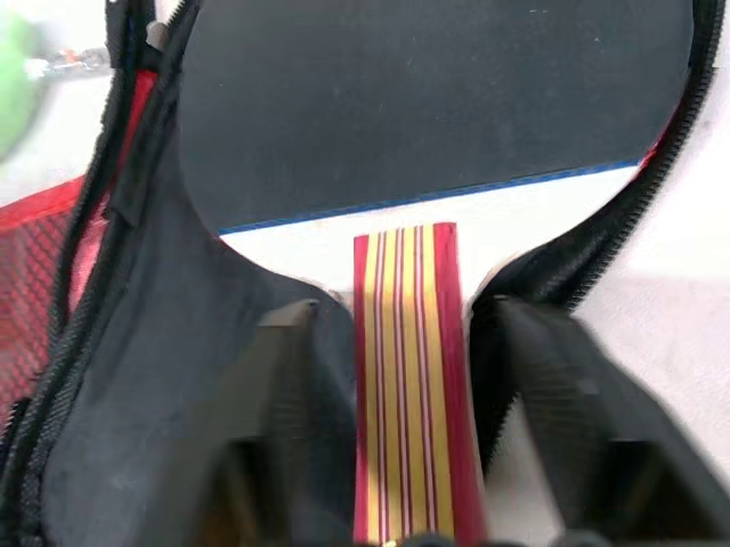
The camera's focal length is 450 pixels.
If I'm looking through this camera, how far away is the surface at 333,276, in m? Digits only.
0.117
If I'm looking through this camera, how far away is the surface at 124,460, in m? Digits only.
0.141
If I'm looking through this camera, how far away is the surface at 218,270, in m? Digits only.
0.150
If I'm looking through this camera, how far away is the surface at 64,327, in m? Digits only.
0.159
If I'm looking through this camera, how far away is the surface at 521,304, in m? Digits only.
0.095
